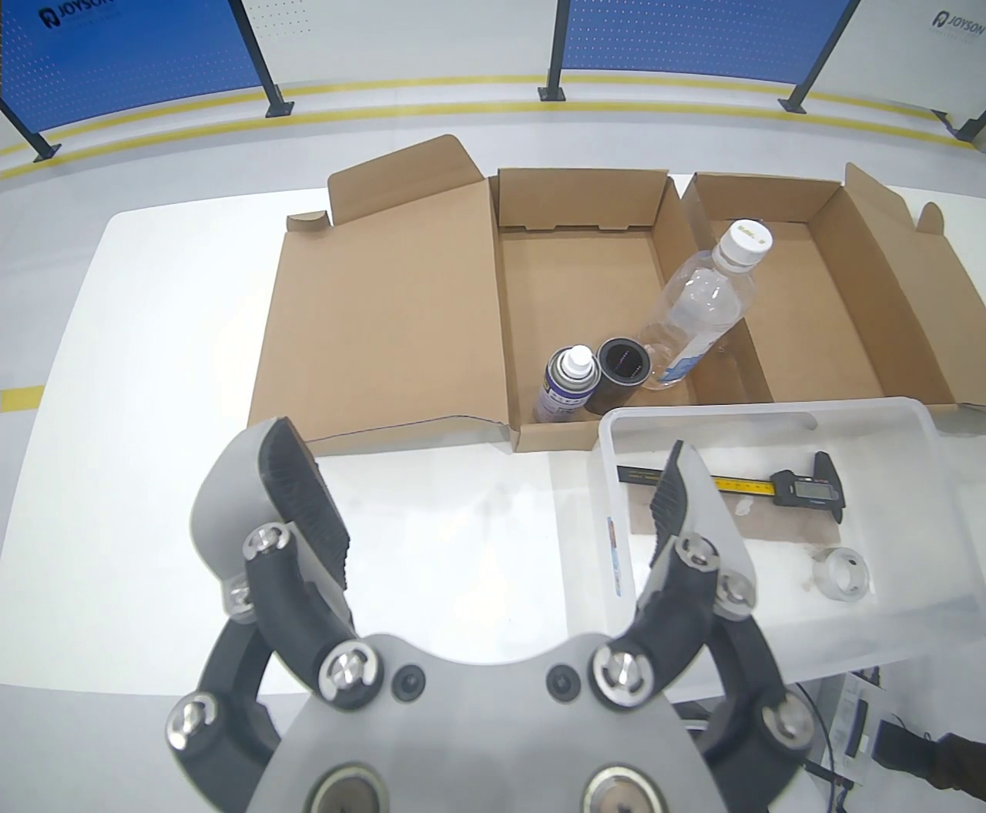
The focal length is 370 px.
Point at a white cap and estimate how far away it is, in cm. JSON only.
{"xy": [748, 241], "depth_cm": 23.6}
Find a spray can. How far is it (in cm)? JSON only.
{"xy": [573, 368], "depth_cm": 28.9}
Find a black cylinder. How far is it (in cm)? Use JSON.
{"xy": [625, 363], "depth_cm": 34.5}
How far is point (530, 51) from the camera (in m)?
1.816
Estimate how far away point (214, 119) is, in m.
1.843
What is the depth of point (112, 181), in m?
1.697
